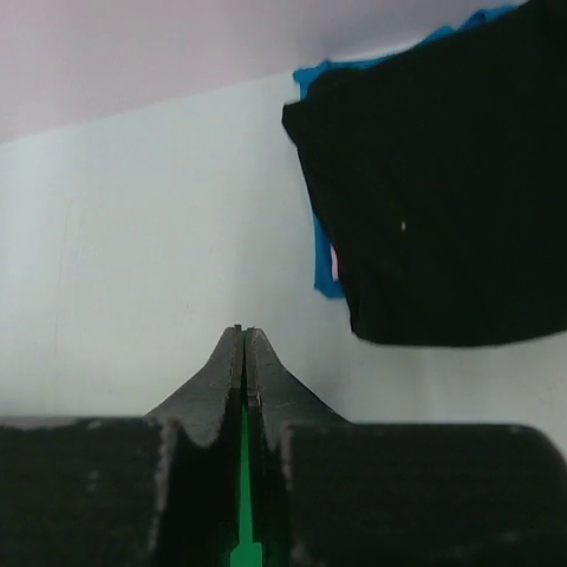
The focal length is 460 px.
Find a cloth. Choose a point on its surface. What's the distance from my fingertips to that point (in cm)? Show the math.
Where the fingertips would meet: pixel (243, 337), depth ≈ 14.9 cm
Cloth: pixel (462, 170), depth ≈ 28.3 cm
Forward = object depth - fingertip depth = 28.3 - 14.9 = 13.4 cm
Right of the fingertips ≈ 13.4 cm
Down from the fingertips ≈ -8.7 cm
Total distance = sqrt(forward^2 + right^2 + down^2) = sqrt(13.4^2 + 13.4^2 + (-8.7)^2) = 20.9 cm
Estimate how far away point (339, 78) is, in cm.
33.6
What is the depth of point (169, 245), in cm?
46.6
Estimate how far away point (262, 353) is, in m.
0.118
